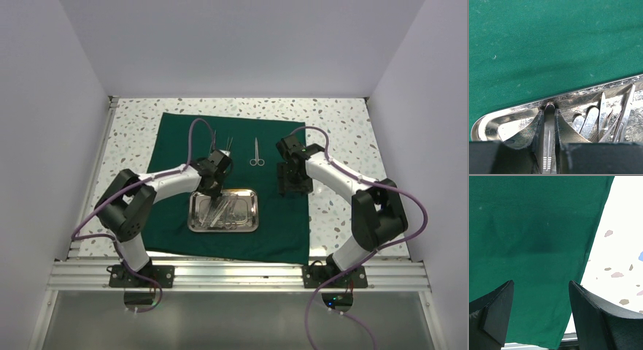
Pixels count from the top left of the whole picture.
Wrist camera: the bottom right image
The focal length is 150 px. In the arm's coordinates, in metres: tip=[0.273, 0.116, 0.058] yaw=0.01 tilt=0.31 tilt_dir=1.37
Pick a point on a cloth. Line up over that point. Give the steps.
Cloth: at (513, 224)
Where the gripper would land: (538, 260)
Gap right in the image ≈ -0.028 m
Gap up in the image ≈ 0.048 m
Image right, in the arm's axes = (cos(yaw), sin(yaw)) = (cos(0.01), sin(0.01)) = (1.000, 0.010)
Image up, in the arm's axes = (-sin(yaw), cos(yaw)) = (-0.010, 1.000)
Move = gap right × image right + gap up × image up = -0.028 × (1.000, 0.010) + 0.048 × (-0.010, 1.000) = (-0.028, 0.048) m
New position = tip + move = (0.273, 0.116) + (-0.028, 0.048) = (0.245, 0.164) m
Length of the move = √((-0.028)² + 0.048²) = 0.056 m
Lined up before moving (within 0.02 m)? 0.056 ≥ 0.02, so no
